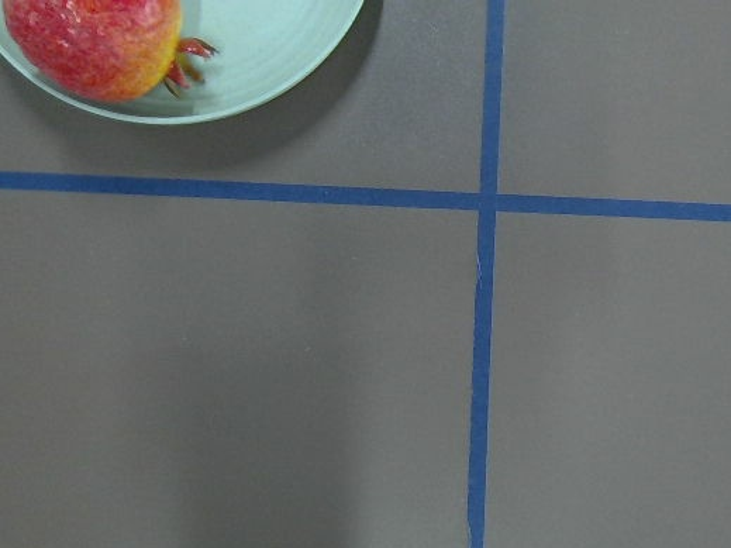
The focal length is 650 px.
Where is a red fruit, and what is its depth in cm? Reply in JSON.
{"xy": [107, 50], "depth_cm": 30.0}
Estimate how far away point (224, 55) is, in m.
0.365
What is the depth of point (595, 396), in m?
0.379
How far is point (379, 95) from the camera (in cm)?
37.6
